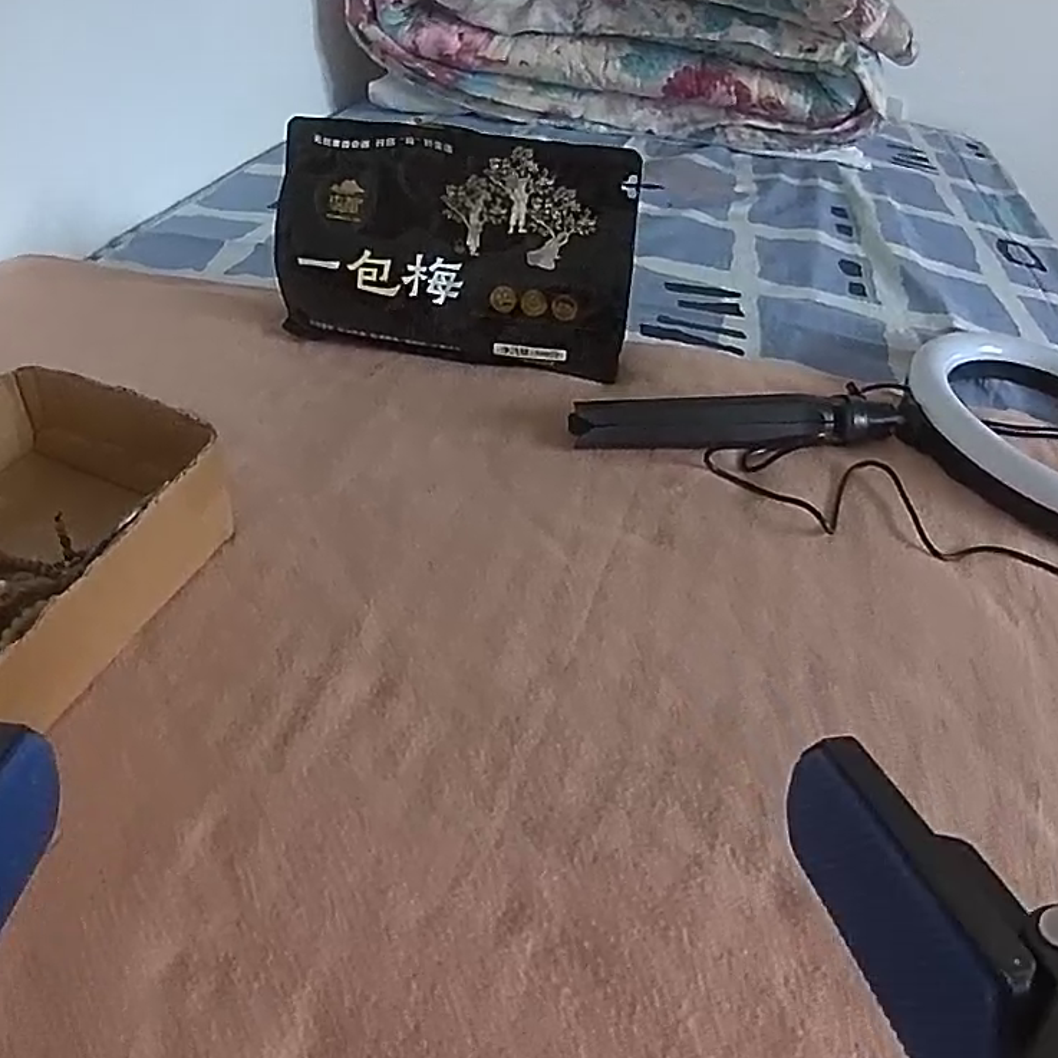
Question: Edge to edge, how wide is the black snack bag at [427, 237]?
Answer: 5.9 inches.

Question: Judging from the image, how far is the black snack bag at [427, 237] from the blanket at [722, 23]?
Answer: 27.3 inches.

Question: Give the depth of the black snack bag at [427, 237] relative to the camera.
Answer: 22.1 inches.

